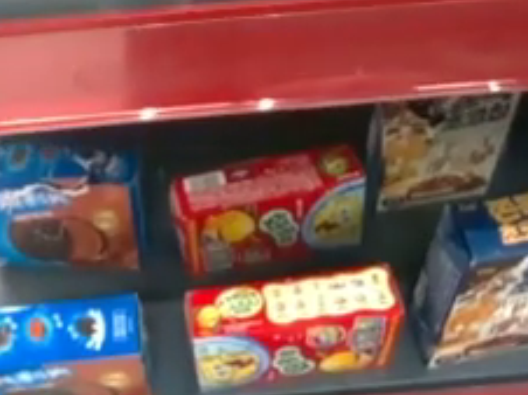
Question: Estimate the true distance between the cookie box at [40, 358] and the cracker box at [316, 323]. Answer in cm.
Answer: 19.7 centimetres.

